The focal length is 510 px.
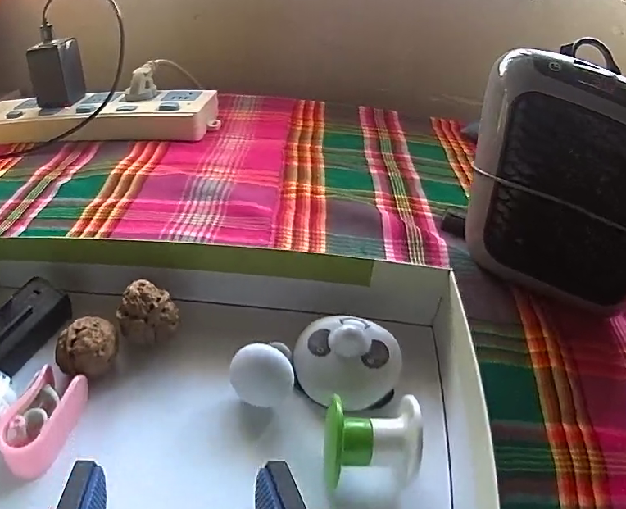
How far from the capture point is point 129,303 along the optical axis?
20.1 centimetres

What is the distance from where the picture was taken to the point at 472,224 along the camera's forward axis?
0.283 metres

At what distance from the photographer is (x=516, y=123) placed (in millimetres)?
239

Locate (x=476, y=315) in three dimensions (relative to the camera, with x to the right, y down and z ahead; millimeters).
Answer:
(89, 29, 260)

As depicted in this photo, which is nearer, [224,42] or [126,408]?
[126,408]

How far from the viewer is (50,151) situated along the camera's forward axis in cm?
40.6

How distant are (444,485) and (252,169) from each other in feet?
0.892

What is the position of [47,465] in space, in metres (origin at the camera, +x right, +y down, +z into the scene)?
(-0.097, 0.077, 0.156)

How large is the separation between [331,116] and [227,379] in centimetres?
35.1

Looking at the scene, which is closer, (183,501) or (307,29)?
(183,501)

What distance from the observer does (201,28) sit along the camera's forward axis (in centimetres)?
55.5

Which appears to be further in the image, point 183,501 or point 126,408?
point 126,408

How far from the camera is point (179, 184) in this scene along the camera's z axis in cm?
34.5

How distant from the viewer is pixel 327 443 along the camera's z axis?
0.169 m

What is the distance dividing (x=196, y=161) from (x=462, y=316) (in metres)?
0.254

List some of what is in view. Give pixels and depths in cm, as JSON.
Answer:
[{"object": "pink clip", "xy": [39, 430], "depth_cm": 16.5}, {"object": "dark lighter-like case", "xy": [15, 328], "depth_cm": 19.1}, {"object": "grey heater", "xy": [572, 177], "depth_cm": 23.6}, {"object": "power strip", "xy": [159, 123], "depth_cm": 41.2}, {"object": "white panda toy", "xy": [347, 361], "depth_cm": 19.7}, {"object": "shallow white box", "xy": [474, 439], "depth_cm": 16.4}]

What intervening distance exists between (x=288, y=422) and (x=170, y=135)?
303mm

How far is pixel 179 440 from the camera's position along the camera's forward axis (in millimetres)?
178
